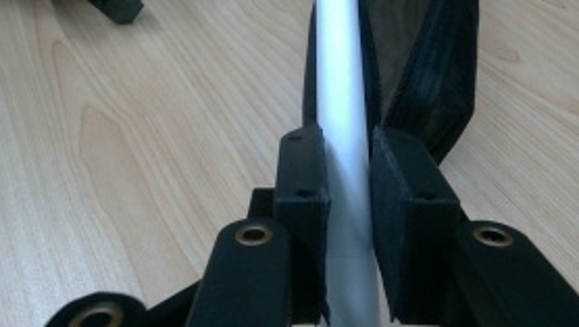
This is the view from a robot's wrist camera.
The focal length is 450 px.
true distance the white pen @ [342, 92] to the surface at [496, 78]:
6.9 inches
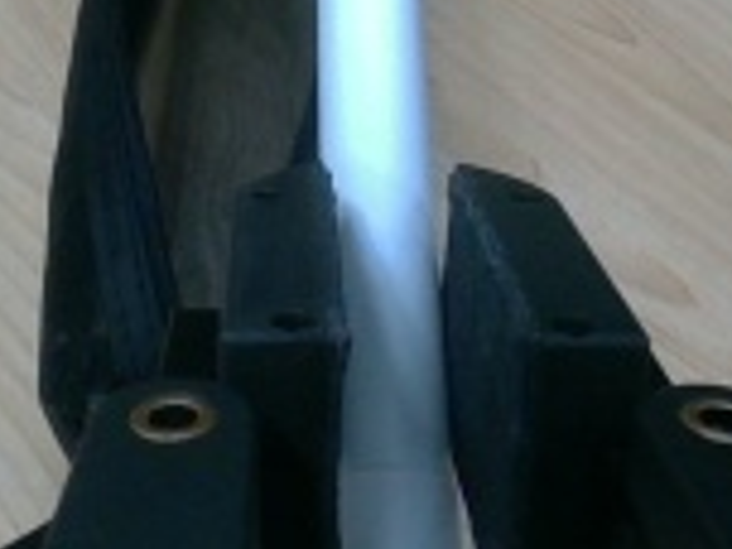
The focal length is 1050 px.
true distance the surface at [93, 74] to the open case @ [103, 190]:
1.1 inches
